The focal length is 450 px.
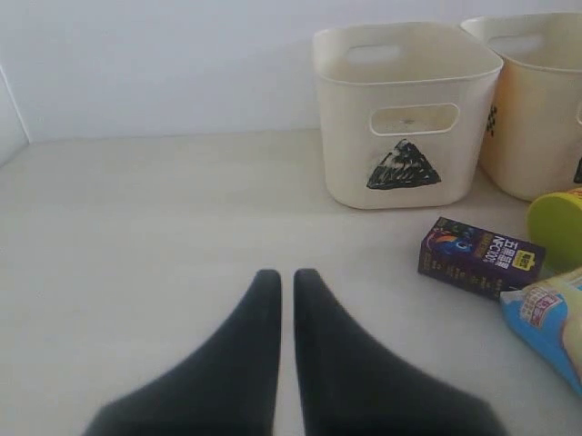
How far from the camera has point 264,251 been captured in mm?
444

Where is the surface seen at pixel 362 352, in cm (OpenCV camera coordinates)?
(1.2, 2.6, 7.4)

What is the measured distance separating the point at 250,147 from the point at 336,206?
8.10 inches

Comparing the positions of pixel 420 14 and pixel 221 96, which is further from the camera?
pixel 221 96

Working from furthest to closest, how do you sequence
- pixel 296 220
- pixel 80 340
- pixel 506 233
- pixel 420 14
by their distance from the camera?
pixel 420 14 → pixel 296 220 → pixel 506 233 → pixel 80 340

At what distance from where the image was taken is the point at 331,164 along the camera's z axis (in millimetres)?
477

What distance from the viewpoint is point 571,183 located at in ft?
1.50

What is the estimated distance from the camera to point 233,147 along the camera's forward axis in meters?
0.66

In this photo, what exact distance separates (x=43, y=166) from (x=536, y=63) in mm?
705

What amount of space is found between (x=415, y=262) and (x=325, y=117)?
0.17 meters

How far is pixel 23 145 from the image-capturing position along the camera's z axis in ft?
2.37

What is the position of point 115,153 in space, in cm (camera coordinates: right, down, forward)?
(-25.9, -6.7, 67.4)

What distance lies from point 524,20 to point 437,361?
18.99 inches

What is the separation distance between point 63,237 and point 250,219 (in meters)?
0.20

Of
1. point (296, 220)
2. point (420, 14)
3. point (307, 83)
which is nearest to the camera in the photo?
point (296, 220)

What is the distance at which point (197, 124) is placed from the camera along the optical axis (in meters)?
0.71

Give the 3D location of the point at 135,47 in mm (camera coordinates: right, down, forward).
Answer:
(-220, -215, 644)

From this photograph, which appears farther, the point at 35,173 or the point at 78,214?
the point at 35,173

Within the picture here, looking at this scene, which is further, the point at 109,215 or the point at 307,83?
the point at 307,83

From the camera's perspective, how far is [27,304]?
404mm

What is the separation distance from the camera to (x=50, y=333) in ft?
1.22

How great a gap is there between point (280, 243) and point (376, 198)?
113mm

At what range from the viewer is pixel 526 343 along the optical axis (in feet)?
1.07
